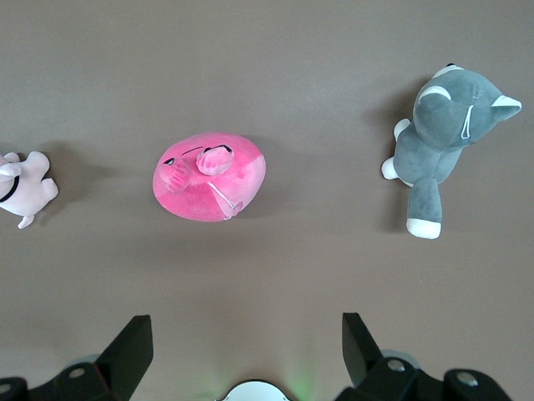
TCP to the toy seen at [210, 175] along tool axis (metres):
0.291
